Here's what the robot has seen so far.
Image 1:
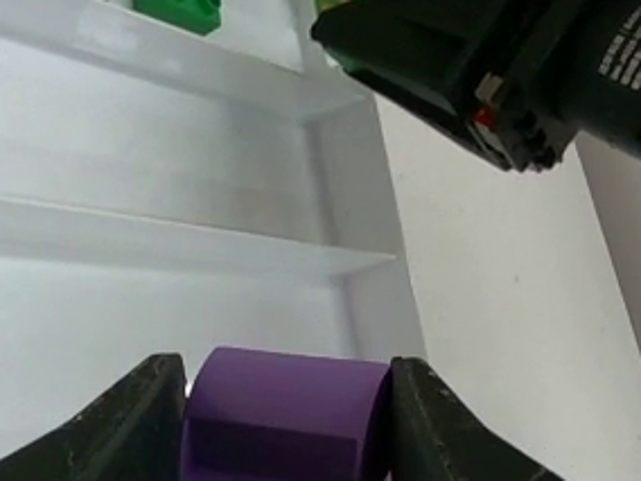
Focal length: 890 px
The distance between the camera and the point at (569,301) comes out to 62 cm.
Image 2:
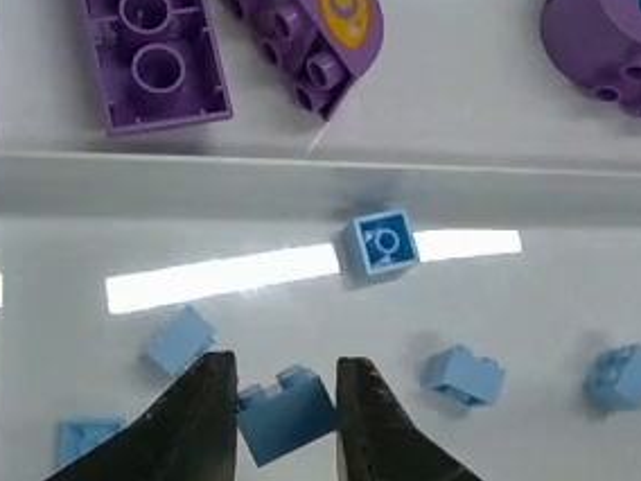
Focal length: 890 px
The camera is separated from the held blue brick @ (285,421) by 16 cm.
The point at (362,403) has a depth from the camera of 12 cm.
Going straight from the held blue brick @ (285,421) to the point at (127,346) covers 8 cm.
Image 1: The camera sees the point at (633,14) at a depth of 31 cm.
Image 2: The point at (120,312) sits 23 cm from the camera.
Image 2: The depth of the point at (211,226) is 24 cm.
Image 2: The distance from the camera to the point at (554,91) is 27 cm.
